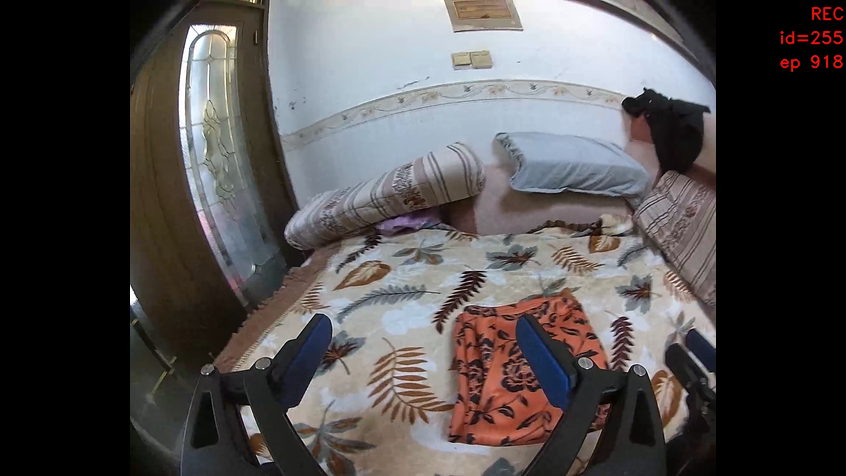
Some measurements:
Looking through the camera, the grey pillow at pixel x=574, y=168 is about 0.547 m away.
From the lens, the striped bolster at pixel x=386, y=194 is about 0.634 m away.
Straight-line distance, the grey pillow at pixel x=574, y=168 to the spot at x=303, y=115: 1.291 m.
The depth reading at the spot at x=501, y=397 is 0.225 m.
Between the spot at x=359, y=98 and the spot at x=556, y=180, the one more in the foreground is the spot at x=556, y=180.
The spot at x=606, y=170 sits 0.513 m from the camera.
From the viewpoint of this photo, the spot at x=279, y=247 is 1.001 m away.
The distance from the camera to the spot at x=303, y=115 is 0.940 m.
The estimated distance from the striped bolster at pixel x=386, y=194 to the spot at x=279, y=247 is 0.752 m.
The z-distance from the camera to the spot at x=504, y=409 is 0.208 m.
